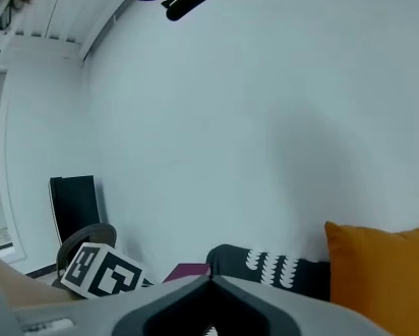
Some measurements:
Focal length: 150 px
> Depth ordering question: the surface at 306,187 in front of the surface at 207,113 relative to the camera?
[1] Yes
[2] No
1
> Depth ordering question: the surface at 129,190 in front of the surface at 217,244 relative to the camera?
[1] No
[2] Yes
1
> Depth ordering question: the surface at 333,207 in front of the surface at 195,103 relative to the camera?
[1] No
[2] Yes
2
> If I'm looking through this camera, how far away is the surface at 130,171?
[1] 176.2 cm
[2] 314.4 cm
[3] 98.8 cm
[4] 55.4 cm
3
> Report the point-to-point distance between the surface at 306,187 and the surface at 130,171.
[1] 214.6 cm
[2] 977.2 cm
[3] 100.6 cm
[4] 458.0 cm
3
